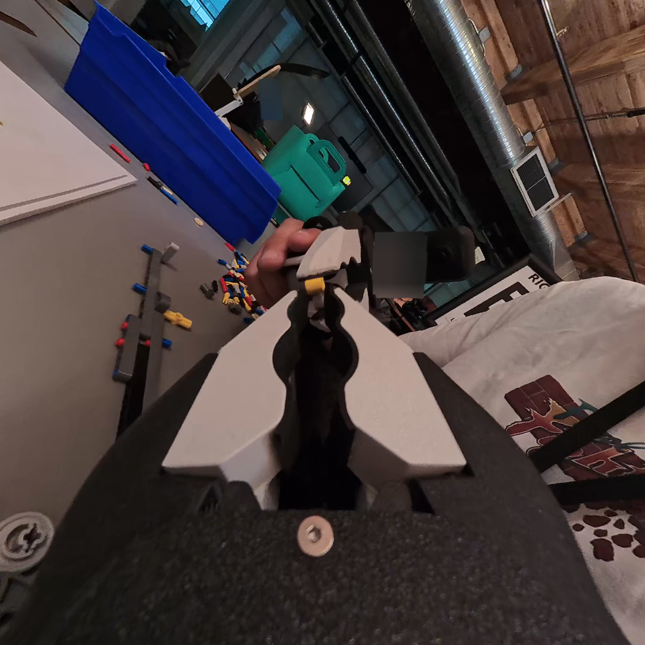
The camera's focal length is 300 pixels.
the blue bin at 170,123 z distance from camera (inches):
15.3
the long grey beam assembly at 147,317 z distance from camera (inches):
8.5
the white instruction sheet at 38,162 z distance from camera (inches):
9.5
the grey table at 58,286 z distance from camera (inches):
7.2
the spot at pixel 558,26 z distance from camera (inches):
112.3
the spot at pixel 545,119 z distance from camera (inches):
145.3
